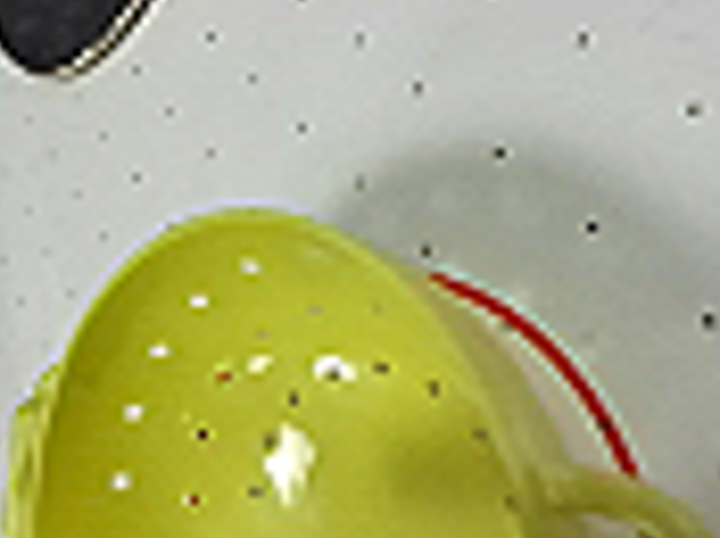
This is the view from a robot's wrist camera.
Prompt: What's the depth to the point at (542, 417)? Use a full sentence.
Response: The point at (542, 417) lies at roughly 108 mm from the camera.

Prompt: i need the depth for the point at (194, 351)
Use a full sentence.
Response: From where the picture was taken, the point at (194, 351) is about 165 mm away.

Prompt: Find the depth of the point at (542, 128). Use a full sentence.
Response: Relative to the camera, the point at (542, 128) sits at a depth of 150 mm.

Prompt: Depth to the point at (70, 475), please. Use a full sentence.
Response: The point at (70, 475) has a depth from the camera of 163 mm.

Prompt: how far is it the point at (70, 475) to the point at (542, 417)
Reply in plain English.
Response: Straight-line distance, the point at (70, 475) to the point at (542, 417): 109 mm.

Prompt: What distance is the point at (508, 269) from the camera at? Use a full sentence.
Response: The point at (508, 269) lies at roughly 152 mm from the camera.

